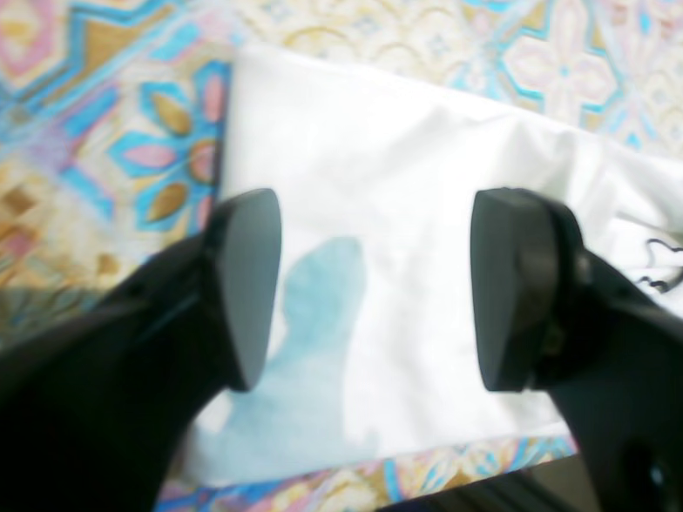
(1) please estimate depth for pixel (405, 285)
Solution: Depth: 22.2cm.
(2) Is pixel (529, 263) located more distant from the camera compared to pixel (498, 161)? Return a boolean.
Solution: False
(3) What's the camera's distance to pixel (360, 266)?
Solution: Roughly 21.4cm from the viewpoint.
